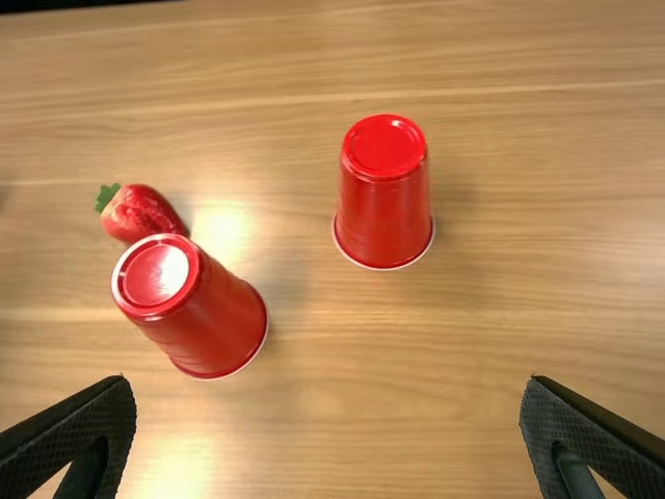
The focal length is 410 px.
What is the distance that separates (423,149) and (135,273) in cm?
21.6

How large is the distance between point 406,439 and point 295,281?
0.164 meters

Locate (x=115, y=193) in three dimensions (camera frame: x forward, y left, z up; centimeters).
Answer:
(39.7, 20.8, 5.7)

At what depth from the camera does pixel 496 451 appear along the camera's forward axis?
296 mm

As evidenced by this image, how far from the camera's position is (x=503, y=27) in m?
0.508

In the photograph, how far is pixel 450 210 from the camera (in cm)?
39.6

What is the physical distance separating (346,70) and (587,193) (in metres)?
0.309

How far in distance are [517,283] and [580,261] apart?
2.39 inches

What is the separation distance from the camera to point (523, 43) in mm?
491

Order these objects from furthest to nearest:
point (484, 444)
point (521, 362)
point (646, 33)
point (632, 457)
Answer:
1. point (646, 33)
2. point (521, 362)
3. point (484, 444)
4. point (632, 457)

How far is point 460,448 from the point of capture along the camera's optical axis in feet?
0.983

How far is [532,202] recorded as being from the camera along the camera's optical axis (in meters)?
0.389

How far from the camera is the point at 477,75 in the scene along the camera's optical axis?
476 mm

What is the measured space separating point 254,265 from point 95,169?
24.9cm

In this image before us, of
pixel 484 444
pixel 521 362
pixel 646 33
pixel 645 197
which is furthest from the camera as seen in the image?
pixel 646 33

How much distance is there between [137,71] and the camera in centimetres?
55.3

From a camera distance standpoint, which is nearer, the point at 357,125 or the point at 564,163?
the point at 357,125

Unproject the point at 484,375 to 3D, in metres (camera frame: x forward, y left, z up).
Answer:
(0.321, -0.127, -0.100)

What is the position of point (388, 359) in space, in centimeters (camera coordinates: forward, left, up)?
(33.6, -5.2, -9.0)

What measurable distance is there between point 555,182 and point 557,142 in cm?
5.2

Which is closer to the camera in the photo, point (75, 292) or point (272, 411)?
point (272, 411)

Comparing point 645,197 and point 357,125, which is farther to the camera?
point 645,197

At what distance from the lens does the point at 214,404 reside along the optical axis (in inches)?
13.19
